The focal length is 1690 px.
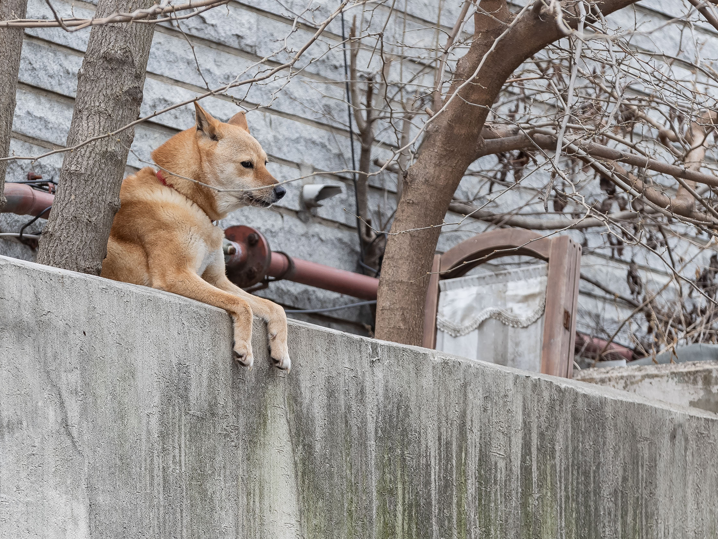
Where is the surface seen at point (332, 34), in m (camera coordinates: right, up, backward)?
(-0.18, 1.61, -11.51)

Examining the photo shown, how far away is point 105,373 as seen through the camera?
15.9 ft

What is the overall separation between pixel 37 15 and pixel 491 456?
4101 mm

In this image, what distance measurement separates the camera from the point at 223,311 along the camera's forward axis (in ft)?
18.7

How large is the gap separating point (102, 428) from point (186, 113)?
19.6 ft

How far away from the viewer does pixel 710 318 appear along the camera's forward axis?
43.2 ft

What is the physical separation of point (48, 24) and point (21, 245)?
5037 millimetres

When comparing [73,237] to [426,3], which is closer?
[73,237]

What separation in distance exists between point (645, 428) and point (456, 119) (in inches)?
68.3

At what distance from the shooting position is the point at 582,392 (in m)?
7.59

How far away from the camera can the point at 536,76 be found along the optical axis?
12.4m

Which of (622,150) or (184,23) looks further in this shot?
(622,150)

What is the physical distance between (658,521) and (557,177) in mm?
4033

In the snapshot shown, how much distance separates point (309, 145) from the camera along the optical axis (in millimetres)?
11406

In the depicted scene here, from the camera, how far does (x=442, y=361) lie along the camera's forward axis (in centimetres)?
672

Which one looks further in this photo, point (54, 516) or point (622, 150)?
point (622, 150)

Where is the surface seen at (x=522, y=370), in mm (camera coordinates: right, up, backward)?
(722, -445, -7442)

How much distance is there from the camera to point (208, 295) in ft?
19.7

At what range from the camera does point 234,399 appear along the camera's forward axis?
554cm

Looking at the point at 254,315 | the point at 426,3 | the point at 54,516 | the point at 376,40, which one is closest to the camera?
the point at 54,516

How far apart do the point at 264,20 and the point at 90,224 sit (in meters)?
4.96

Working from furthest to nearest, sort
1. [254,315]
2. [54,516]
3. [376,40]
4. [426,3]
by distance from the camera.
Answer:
[426,3]
[376,40]
[254,315]
[54,516]

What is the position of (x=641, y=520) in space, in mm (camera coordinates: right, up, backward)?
(1325, -1176, -7899)
